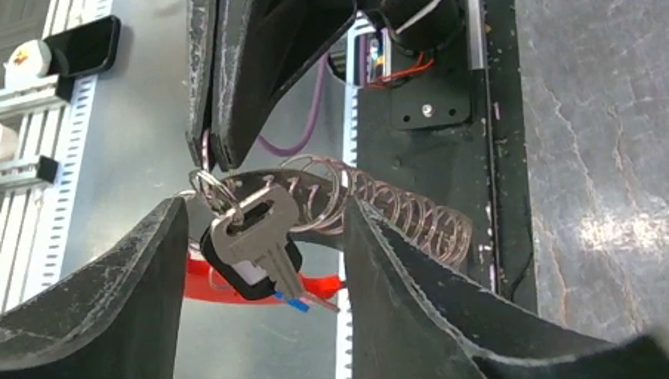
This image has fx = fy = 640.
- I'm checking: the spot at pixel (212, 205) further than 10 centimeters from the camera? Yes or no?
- yes
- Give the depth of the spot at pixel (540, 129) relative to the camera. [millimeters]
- 523 millimeters
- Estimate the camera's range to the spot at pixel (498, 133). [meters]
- 0.549 meters
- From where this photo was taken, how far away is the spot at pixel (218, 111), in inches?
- 6.2 inches
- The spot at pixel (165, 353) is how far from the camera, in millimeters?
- 115 millimeters
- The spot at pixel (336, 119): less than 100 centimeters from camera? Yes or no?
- yes
